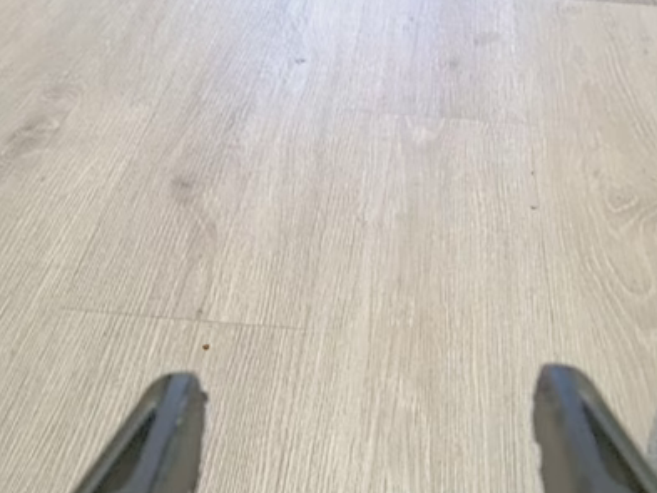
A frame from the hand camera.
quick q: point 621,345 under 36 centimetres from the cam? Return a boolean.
False

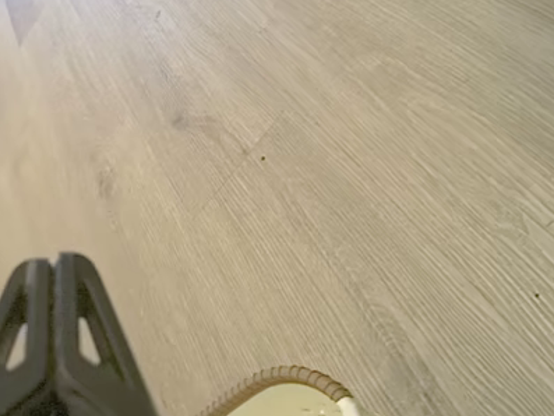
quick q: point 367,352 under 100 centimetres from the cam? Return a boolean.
True

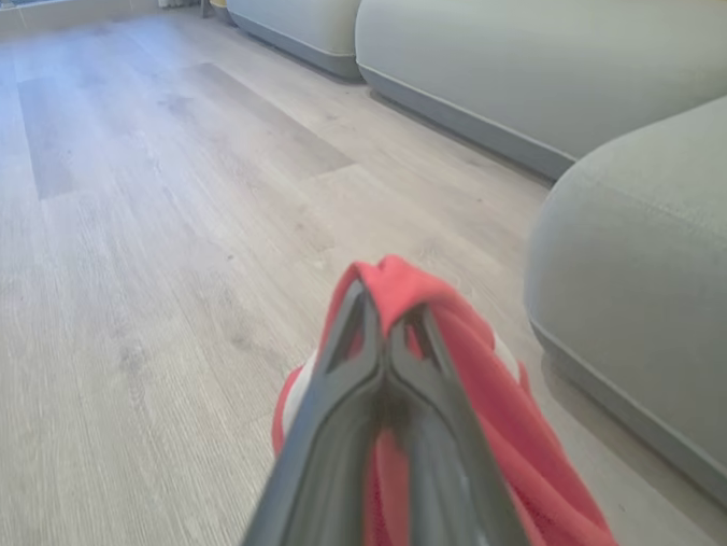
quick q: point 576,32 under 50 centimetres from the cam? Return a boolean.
False

